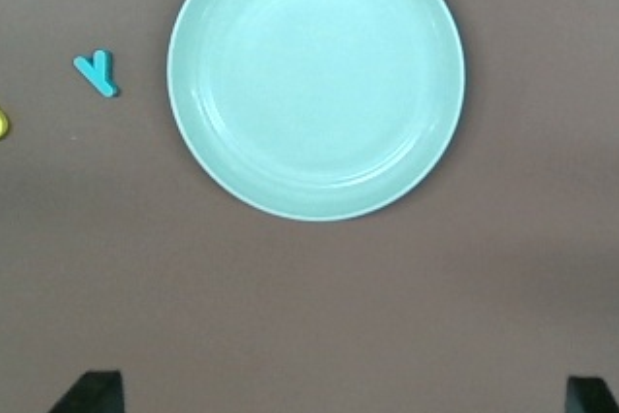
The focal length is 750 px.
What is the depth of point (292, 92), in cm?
52.3
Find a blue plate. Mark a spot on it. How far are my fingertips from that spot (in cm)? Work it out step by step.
Where the fingertips would meet: at (351, 392), depth ≈ 16.4 cm
Blue plate: at (315, 59), depth ≈ 51.9 cm
Forward = object depth - fingertip depth = 51.9 - 16.4 = 35.5 cm
Right of the fingertips ≈ -4.8 cm
Down from the fingertips ≈ -10.1 cm
Straight-line distance = √(forward² + right² + down²) = √(35.5² + (-4.8)² + (-10.1)²) = 37.2 cm
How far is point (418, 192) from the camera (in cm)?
54.3
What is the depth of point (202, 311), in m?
0.564
